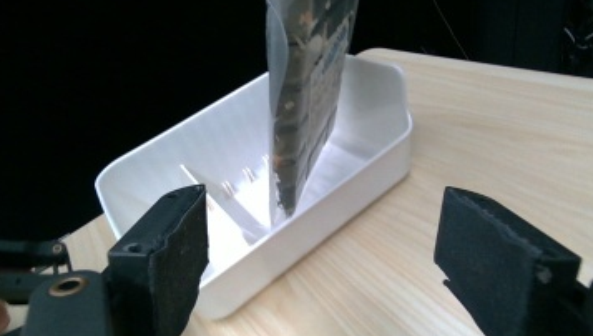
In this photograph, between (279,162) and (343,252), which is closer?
(279,162)

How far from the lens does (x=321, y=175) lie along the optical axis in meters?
0.351

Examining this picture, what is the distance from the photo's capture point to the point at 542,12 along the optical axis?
3.454 feet

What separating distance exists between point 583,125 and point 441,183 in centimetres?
12.6

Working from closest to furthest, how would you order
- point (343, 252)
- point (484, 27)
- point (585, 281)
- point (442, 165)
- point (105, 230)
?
point (585, 281) → point (343, 252) → point (442, 165) → point (105, 230) → point (484, 27)

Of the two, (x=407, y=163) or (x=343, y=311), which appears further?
(x=407, y=163)

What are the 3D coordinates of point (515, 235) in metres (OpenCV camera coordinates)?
(0.044, 0.014, 0.073)

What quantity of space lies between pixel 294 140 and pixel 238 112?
0.147 meters

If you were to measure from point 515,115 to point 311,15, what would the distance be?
0.818ft

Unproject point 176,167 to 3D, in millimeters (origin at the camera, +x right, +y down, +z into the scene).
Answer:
(-113, -1, 336)

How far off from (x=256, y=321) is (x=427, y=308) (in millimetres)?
115

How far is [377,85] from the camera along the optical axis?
0.307 meters

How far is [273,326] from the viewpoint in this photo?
24.2cm

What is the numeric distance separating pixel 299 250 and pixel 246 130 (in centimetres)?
14.9

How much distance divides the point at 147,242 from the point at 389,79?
26.1 cm

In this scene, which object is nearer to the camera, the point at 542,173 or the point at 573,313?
the point at 573,313

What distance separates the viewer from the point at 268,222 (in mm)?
326

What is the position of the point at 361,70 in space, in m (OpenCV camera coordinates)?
(0.056, -0.084, 0.316)

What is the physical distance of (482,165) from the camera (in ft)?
0.985

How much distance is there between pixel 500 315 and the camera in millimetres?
76

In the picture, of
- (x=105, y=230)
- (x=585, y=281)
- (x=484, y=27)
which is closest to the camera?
(x=585, y=281)

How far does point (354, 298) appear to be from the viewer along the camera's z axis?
0.792 feet

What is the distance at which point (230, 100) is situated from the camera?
346 millimetres
